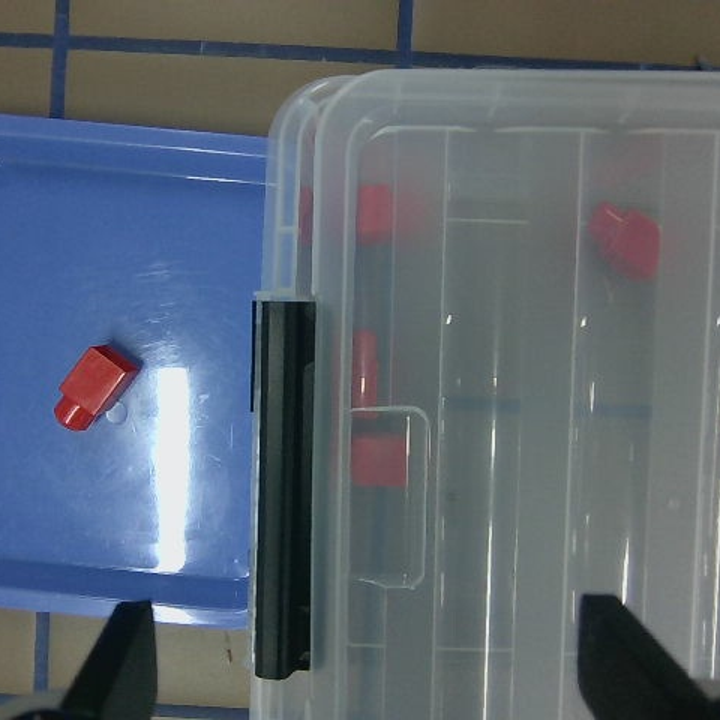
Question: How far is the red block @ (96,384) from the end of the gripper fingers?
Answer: 338 mm

